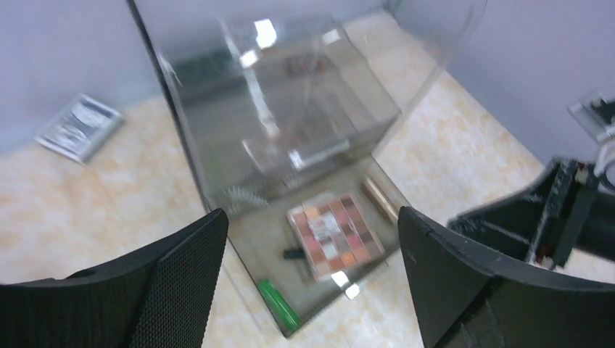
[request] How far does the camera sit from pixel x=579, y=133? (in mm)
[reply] 583 mm
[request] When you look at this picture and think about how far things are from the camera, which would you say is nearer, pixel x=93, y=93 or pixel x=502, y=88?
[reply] pixel x=93, y=93
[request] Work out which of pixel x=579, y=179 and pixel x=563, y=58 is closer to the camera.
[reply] pixel x=579, y=179
